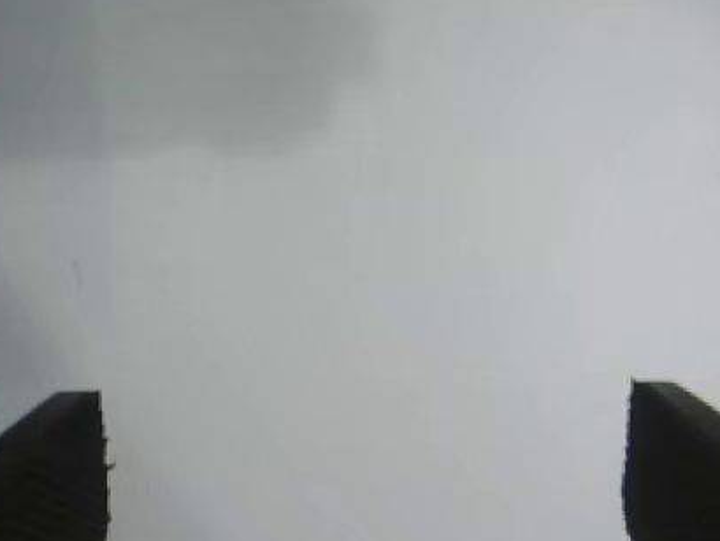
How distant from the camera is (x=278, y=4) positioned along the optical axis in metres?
0.258

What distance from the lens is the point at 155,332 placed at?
0.933 ft

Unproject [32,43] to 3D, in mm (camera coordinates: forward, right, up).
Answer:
(258, -95, 66)

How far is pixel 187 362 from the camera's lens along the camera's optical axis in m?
0.288

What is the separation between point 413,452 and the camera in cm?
29.9

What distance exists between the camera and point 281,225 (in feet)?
0.905

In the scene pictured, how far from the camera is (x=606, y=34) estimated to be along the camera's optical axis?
0.264 meters

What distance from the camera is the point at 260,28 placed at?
0.260 meters

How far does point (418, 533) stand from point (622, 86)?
0.521 feet

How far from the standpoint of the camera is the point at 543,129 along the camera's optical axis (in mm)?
270

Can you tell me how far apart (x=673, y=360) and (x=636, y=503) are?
0.602 ft

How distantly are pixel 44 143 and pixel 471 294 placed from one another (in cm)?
13.8

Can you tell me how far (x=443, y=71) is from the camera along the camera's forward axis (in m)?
0.264

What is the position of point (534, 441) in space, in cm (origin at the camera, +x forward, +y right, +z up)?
(29.9, 5.7, -5.6)

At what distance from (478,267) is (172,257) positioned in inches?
3.74

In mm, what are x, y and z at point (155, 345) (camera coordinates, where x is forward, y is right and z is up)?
(286, -65, -24)

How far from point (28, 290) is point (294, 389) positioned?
88 mm

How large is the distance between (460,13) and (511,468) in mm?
147
